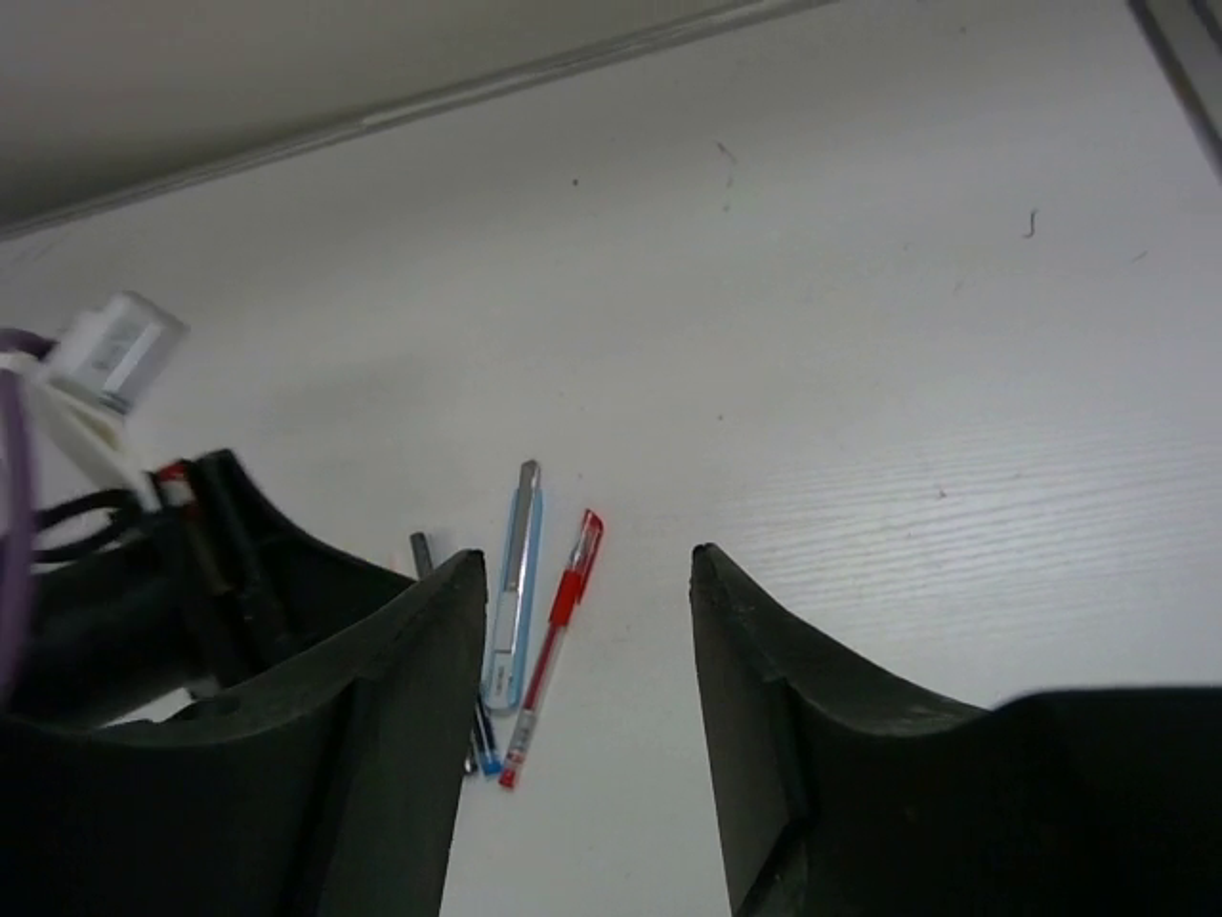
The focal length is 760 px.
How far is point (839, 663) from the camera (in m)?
0.086
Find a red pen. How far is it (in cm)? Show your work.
Pixel: (575, 577)
Edge pixels: (505, 788), (595, 516)
Apparent size = √((595 − 505)² + (788 − 516)²) = 287 px
Physical size ≈ 14.7 cm
Distance = focal length × physical size / apparent size = 760 × 14.7 / 287 = 38.9 cm
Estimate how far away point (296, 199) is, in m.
0.623
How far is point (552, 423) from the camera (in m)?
0.459
